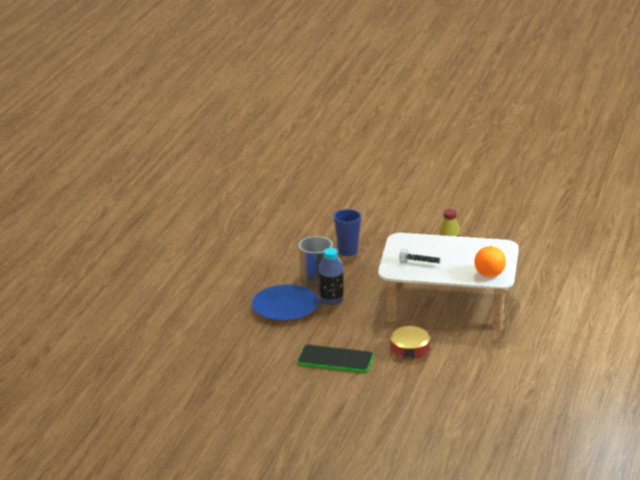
(1) Work out how far the spot at pixel <569, 353> is from the camera's viewpoint.
[A] 7.44 meters
[B] 16.22 meters
[C] 3.41 meters
Solution: C
(2) How far is the bottle located at <331, 278> away from the can located at <410, 342>?
[A] 0.08 meters
[B] 0.27 meters
[C] 0.05 meters
[D] 0.15 meters
Solution: B
(3) The spot at pixel <547, 257> and the spot at pixel <139, 198>: distance?
[A] 1.06 meters
[B] 2.08 meters
[C] 0.54 meters
[D] 0.27 meters
Solution: A
(4) What is the depth value of the can located at <410, 342>?
[A] 2.08 meters
[B] 3.39 meters
Solution: B
